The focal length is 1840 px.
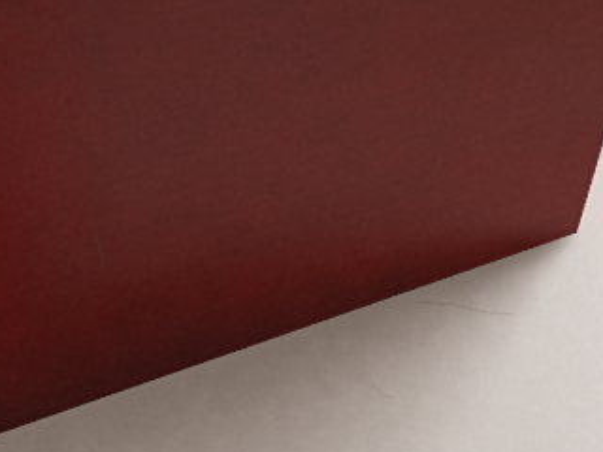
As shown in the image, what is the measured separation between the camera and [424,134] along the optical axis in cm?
59.6

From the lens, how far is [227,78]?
531mm

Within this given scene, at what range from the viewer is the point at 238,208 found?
0.579 m

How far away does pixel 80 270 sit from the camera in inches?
22.23

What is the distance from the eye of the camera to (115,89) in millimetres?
512

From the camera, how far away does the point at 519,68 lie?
594 mm

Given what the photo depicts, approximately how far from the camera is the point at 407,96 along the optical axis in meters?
0.577

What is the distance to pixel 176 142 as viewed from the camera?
0.541 metres
